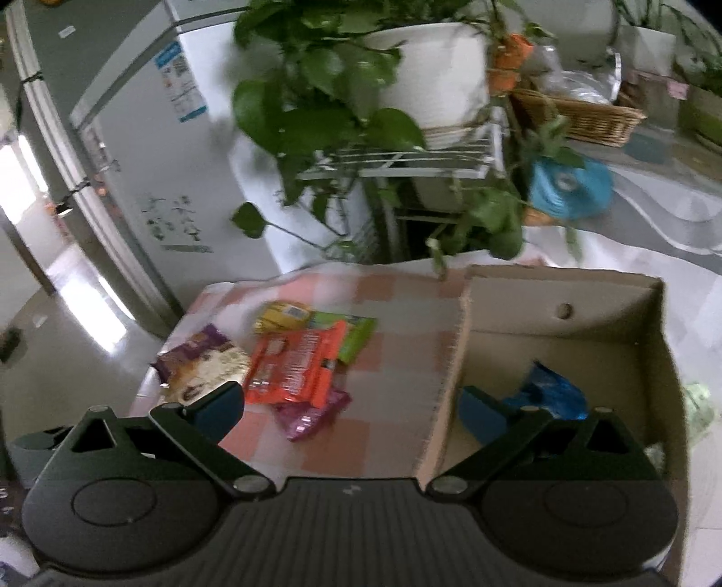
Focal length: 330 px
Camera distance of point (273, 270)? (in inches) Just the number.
19.9
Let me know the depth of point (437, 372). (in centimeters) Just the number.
31.8
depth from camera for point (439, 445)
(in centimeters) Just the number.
23.5
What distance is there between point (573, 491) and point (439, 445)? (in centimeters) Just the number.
20.3
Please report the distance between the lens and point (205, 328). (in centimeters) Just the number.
43.3
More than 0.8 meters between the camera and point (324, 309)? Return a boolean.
false
